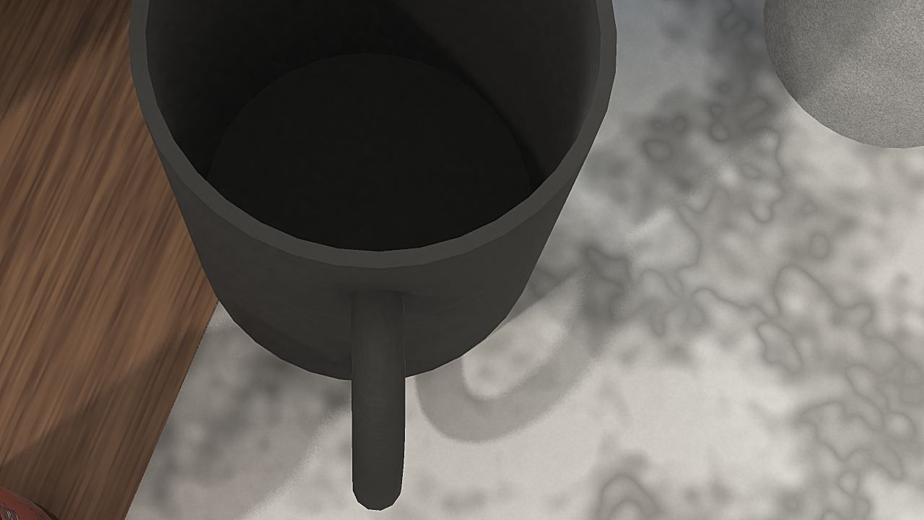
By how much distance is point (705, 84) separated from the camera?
0.383m

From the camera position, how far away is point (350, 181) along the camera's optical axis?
14.33 inches

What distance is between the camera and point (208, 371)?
1.160ft

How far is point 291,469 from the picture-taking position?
1.144 feet

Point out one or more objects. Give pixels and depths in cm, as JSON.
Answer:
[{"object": "mug", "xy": [372, 173], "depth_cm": 36.5}]

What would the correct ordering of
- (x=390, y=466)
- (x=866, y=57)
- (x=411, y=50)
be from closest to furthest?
(x=390, y=466) < (x=866, y=57) < (x=411, y=50)

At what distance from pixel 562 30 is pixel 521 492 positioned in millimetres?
118

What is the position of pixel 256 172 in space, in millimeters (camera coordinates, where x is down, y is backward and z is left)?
(-22, -363, 52)

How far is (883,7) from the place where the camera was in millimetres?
324

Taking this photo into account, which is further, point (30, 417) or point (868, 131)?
point (868, 131)

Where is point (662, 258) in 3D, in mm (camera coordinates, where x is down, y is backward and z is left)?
(0, -370, -51)

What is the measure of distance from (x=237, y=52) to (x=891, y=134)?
0.168m

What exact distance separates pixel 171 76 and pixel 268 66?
0.068m

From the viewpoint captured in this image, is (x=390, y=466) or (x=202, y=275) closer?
(x=390, y=466)

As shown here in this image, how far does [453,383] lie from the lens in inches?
14.06

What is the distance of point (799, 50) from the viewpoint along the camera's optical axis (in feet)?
1.206

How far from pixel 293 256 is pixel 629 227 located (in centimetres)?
14.1

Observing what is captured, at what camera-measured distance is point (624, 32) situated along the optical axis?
0.385 metres
